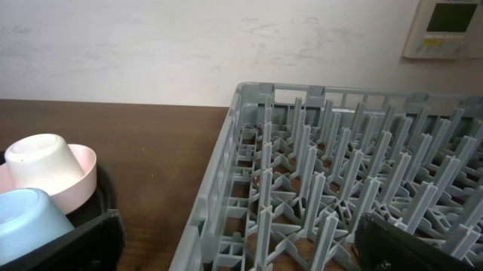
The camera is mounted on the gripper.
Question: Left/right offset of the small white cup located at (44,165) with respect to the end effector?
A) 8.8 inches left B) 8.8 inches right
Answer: A) 8.8 inches left

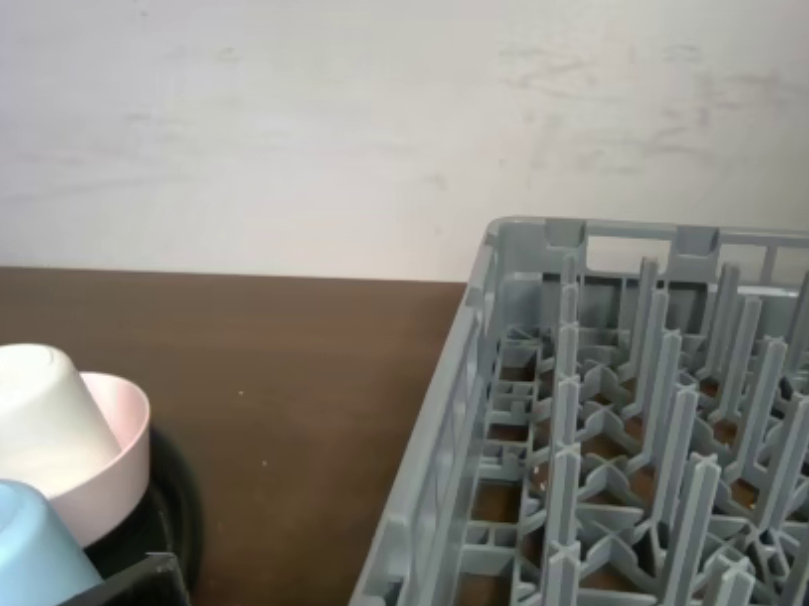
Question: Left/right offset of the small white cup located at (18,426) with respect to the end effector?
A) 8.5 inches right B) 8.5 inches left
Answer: B) 8.5 inches left

